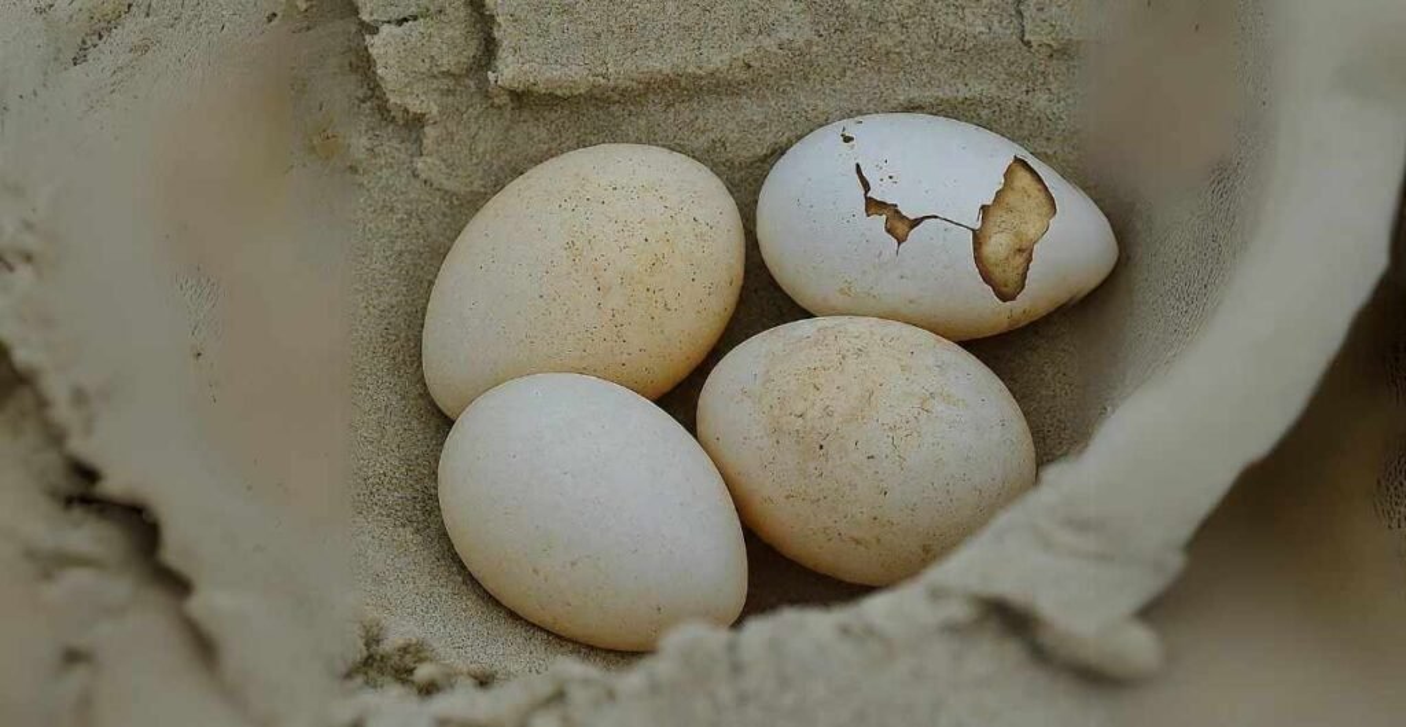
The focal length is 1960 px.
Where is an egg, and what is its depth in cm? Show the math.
Position in the image: (928, 227)
Opposite edges: (757, 204), (1116, 252)
Apparent size = √((1116 - 757)² + (252 - 204)²) = 362 px
Actual size ≈ 6.0 cm
Depth = focal length · actual size / apparent size = 1960 · 6.0 / 362 = 32.5 cm
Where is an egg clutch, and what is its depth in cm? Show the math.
Position in the image: (776, 401)
Opposite edges: (440, 480), (1108, 232)
Apparent size = √((1108 - 440)² + (480 - 232)²) = 713 px
Actual size ≈ 11.5 cm
Depth = focal length · actual size / apparent size = 1960 · 11.5 / 713 = 31.6 cm
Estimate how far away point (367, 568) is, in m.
0.31
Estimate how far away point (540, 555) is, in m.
0.30
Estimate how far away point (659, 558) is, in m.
0.29
